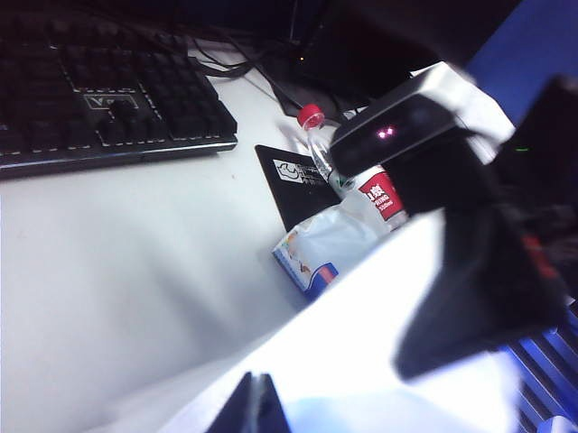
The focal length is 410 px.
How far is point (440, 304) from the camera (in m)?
0.16
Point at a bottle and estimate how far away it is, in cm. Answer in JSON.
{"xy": [374, 184], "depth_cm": 45.8}
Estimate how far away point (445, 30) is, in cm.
61.6
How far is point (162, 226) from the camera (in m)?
0.34
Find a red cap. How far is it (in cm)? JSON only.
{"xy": [312, 112], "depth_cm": 50.5}
